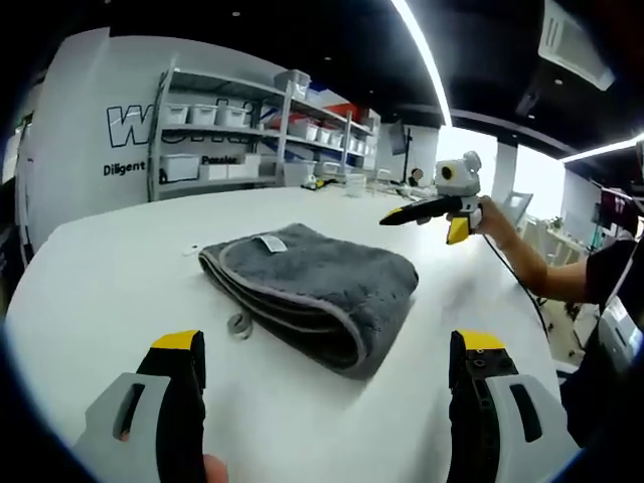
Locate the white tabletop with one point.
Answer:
[101, 292]

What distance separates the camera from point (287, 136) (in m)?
2.540

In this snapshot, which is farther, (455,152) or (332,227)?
(455,152)

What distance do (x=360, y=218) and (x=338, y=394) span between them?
23.05 inches

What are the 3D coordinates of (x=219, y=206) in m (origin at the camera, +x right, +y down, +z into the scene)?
(-0.355, -0.115, 0.644)

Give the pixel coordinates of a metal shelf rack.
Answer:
[252, 126]

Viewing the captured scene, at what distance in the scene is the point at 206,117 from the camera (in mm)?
1632

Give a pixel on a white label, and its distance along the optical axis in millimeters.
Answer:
(273, 245), 262 millimeters

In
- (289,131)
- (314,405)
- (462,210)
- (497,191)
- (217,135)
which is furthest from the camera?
(497,191)

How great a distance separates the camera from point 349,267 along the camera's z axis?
9.05 inches

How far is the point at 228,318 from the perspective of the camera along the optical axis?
0.637ft

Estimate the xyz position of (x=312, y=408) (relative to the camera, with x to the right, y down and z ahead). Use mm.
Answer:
(-10, 119, 118)

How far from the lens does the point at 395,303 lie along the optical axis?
0.606ft

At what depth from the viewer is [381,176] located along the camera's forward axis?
4.312ft

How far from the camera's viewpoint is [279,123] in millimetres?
2681

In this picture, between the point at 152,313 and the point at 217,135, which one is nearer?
the point at 152,313

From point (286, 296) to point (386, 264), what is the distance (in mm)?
128

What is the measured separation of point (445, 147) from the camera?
15.858ft

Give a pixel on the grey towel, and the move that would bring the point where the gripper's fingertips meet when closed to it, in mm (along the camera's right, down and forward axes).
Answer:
[312,290], offset (-9, -9, 51)

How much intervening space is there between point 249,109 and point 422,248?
3.012 m

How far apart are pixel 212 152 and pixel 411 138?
7.832 feet
